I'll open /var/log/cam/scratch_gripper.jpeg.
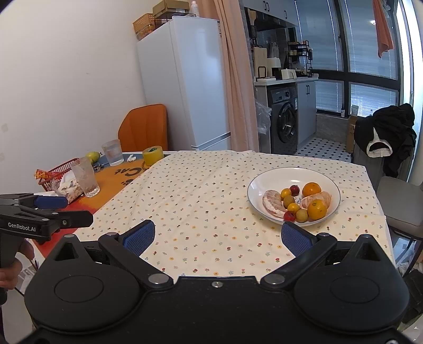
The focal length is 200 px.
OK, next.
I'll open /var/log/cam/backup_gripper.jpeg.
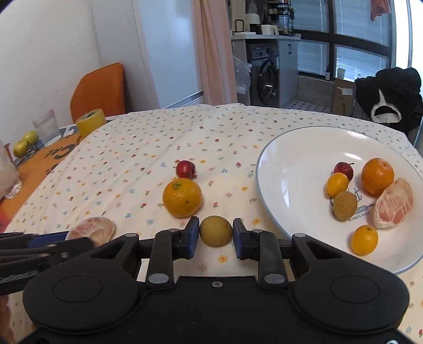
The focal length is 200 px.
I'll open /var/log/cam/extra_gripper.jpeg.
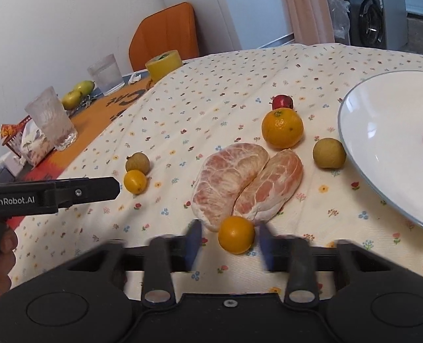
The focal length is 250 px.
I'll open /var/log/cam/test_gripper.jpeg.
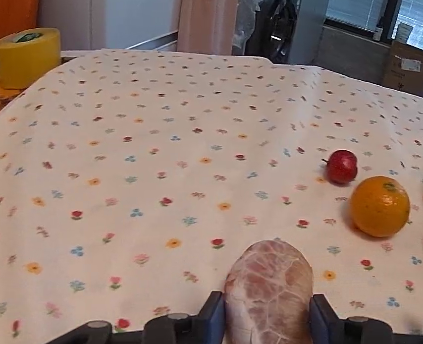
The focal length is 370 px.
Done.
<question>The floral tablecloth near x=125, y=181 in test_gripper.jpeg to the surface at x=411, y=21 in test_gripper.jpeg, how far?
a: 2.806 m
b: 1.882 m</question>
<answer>a</answer>
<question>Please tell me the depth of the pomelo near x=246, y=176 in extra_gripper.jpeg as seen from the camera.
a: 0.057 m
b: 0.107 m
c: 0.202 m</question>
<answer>c</answer>
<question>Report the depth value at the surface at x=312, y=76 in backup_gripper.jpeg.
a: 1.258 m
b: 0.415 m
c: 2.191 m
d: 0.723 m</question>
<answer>c</answer>
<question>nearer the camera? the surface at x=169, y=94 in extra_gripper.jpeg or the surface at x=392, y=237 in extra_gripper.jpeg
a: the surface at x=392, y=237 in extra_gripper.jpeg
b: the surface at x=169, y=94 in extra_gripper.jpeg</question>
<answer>a</answer>
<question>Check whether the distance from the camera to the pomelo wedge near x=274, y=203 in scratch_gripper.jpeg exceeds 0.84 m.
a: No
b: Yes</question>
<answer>a</answer>
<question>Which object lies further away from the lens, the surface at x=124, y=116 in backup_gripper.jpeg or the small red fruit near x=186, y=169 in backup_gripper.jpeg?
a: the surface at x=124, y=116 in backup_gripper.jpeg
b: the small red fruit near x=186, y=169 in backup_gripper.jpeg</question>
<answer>a</answer>
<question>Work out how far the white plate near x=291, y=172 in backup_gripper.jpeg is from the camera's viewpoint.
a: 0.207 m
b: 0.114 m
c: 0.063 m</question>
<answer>a</answer>
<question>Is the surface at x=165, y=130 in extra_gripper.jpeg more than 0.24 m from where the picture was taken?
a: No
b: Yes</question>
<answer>b</answer>
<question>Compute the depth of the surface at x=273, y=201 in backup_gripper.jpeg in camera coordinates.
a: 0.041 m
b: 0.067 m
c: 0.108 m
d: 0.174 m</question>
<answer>d</answer>
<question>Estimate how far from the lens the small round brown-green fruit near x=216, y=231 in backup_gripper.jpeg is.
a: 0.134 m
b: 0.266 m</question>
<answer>a</answer>
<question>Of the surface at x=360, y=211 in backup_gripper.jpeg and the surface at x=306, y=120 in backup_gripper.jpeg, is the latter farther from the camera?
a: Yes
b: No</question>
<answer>a</answer>
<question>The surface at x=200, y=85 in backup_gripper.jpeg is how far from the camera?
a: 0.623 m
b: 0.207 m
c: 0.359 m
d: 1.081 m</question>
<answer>d</answer>
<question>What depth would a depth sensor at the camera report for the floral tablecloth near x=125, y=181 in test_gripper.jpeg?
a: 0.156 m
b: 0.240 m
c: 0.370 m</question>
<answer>b</answer>
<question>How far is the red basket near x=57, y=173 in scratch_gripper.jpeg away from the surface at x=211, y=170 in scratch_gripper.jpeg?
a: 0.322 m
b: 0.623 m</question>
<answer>b</answer>
